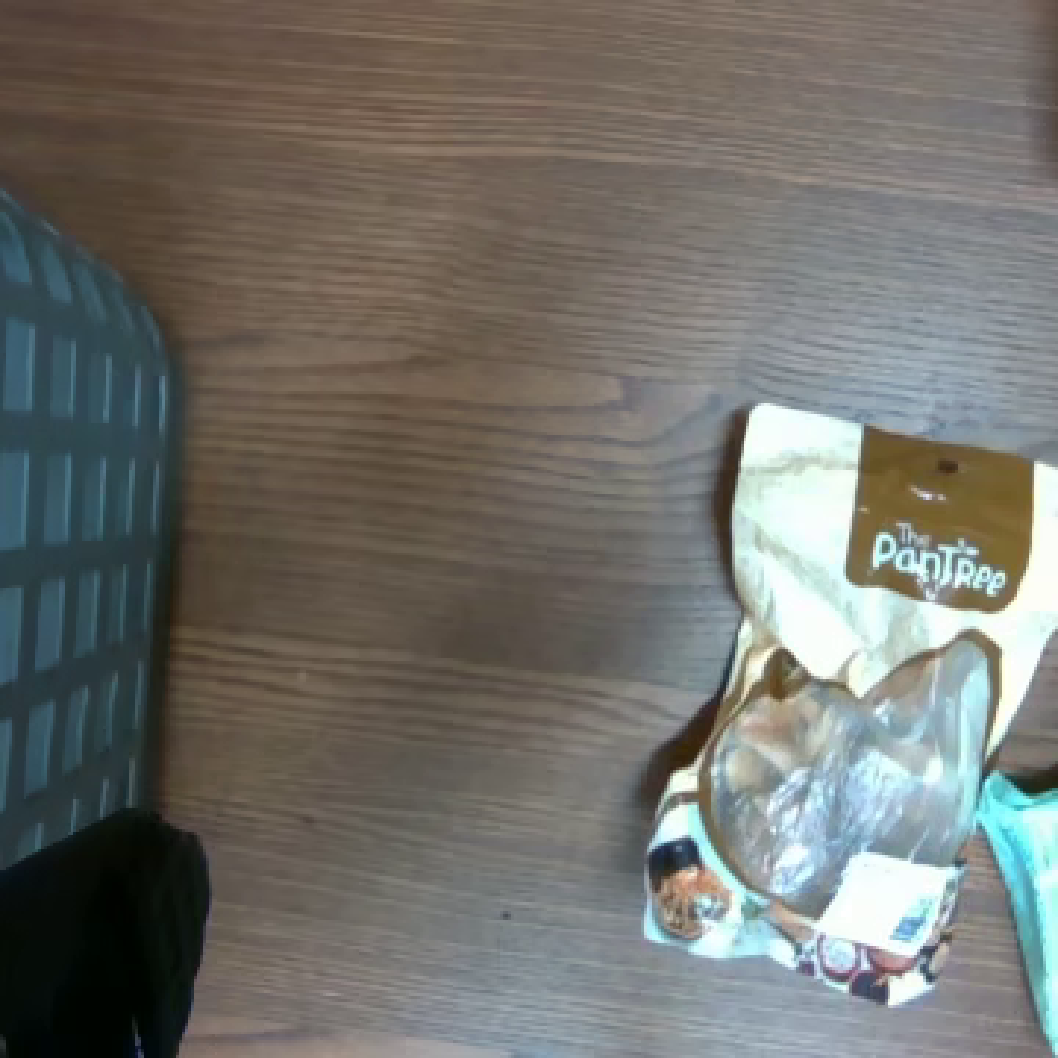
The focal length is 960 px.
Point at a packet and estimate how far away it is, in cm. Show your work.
Location: (918, 545)
Opposite edges: (817, 976), (941, 443)
Apparent size = sqrt((941 - 817)**2 + (976 - 443)**2) = 547 px
Real size ~ 21.2 cm
Distance from the camera = focal length * real size / apparent size = 960 * 21.2 / 547 = 37.2 cm
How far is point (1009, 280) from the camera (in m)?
0.393
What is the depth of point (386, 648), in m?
0.395
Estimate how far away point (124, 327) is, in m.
0.318
